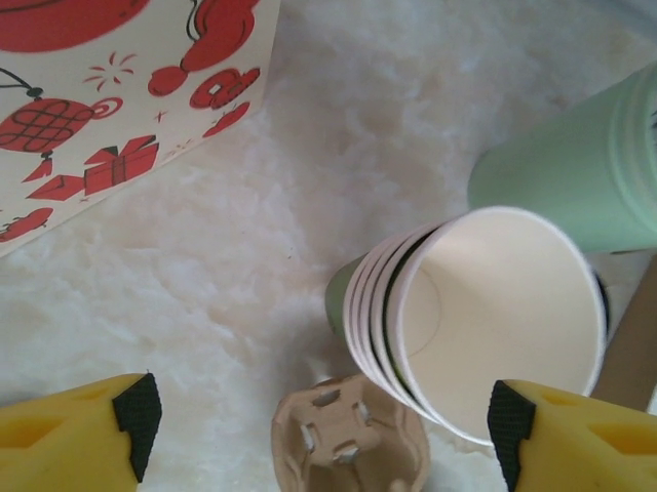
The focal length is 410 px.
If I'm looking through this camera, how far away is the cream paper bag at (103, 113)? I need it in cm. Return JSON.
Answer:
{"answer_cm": 18.3}
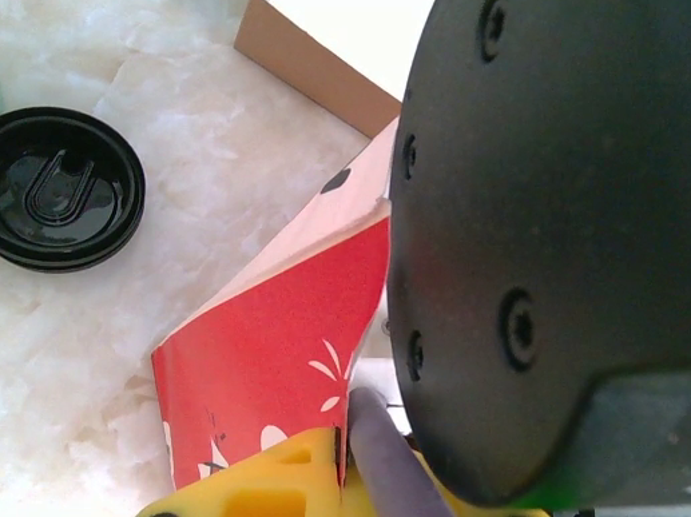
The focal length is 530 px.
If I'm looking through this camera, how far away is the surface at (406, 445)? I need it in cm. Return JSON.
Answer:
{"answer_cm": 7.3}
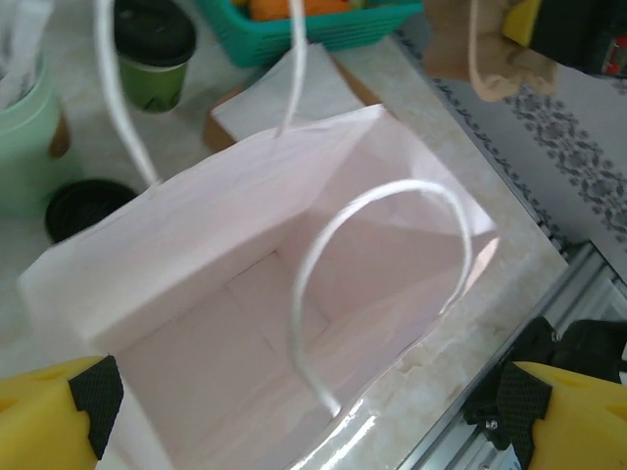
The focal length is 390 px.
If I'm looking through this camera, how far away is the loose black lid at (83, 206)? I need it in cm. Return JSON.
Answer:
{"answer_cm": 38.8}
